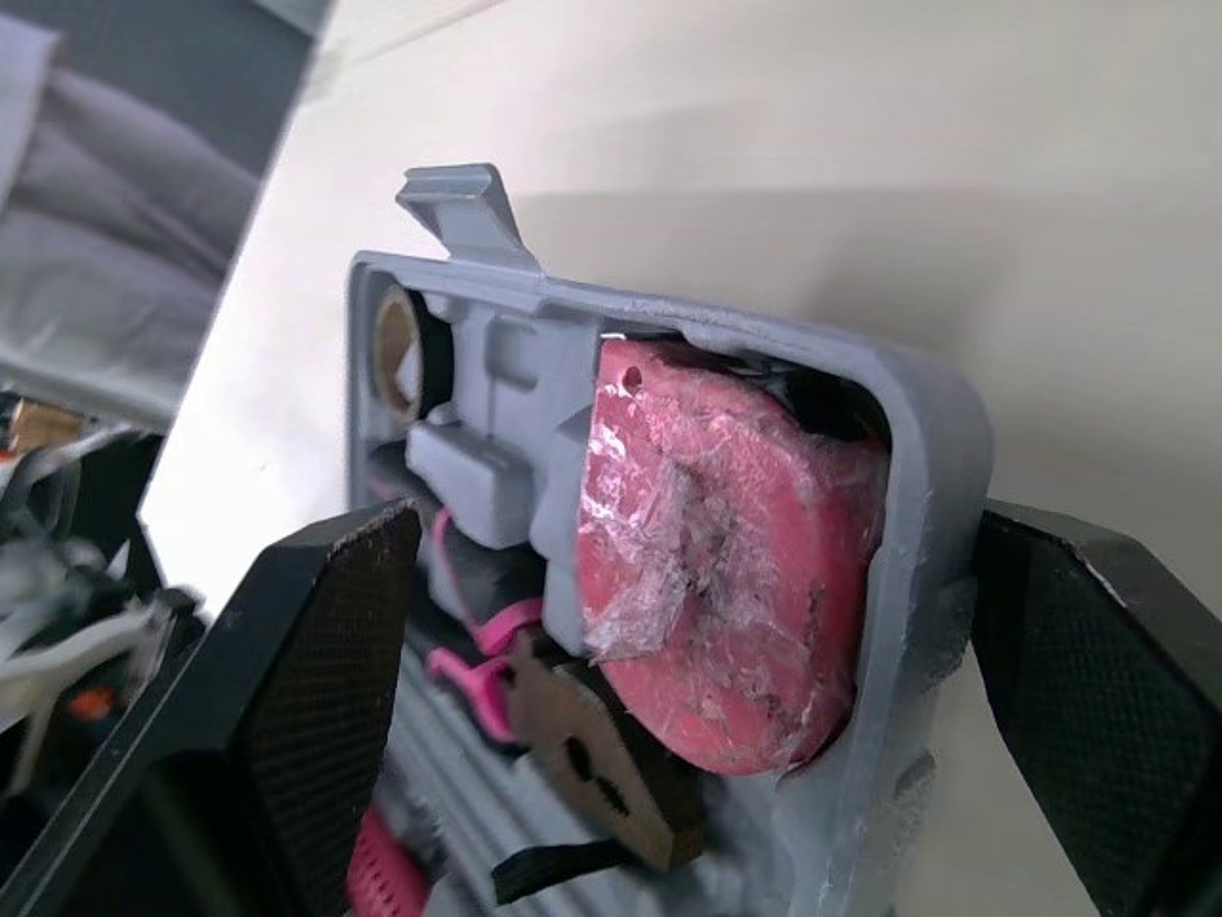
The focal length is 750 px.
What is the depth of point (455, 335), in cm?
20.4
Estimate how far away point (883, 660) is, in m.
0.082
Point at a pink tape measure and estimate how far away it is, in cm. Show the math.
Location: (716, 554)
Edges: (693, 762), (752, 369)
Size in the image = √((752 − 693)² + (762 − 369)²) = 397 px
True size ≈ 5.4 cm
Distance = focal length × true size ÷ size in the image = 750 × 5.4 ÷ 397 = 10.2 cm
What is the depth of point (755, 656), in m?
0.092
